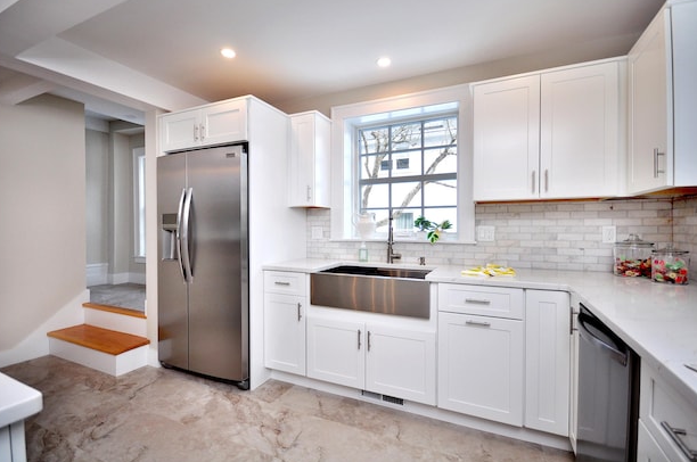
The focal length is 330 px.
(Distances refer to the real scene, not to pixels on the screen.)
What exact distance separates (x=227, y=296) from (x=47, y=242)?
225 cm

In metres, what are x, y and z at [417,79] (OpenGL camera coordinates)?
(0.58, 1.29, -2.76)

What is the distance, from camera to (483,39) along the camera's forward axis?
7.20ft

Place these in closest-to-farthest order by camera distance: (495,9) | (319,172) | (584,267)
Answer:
(495,9)
(584,267)
(319,172)

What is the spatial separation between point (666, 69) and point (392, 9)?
1.38 meters

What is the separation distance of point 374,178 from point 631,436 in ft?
8.22

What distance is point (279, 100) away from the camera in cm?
331

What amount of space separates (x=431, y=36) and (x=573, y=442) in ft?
8.26

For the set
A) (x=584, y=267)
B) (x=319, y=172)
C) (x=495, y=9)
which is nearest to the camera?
(x=495, y=9)

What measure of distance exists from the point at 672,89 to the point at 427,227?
1655mm

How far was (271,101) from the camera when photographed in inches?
131

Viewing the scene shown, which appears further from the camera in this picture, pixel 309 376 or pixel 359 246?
pixel 359 246

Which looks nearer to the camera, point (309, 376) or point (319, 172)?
point (309, 376)

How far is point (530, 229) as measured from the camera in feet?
7.87

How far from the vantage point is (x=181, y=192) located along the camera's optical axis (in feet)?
8.56

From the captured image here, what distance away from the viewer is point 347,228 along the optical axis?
10.1 ft

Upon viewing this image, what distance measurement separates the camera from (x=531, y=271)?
2266 mm

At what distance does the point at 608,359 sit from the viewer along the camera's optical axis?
1185 mm

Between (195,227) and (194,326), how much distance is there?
0.79 metres

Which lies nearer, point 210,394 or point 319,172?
point 210,394

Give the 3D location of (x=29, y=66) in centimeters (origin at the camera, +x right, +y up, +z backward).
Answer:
(-207, 107, -209)

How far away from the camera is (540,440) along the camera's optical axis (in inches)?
73.9

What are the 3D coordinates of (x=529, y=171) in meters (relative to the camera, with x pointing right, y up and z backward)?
(1.18, 0.39, -2.13)
